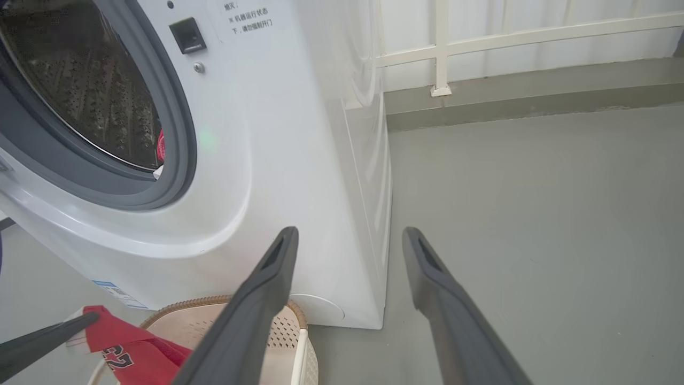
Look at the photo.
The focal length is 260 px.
Report the depth value at the surface at <152, 229>. Use inches. Digits only. 14.0
the depth at the surface at <328, 350>? Use inches. Digits only. 16.4
Need the closer of the surface at <264, 160> and the surface at <258, 102> to the camera. surface at <258, 102>
Where along the depth axis is the surface at <103, 159>, counting from the camera? Use inches. Digits only. 14.5
Report the depth value at the surface at <262, 191>. Use inches. Digits only. 9.8
For this image, determine the depth of the surface at <341, 286>. Use inches. Digits only. 13.0
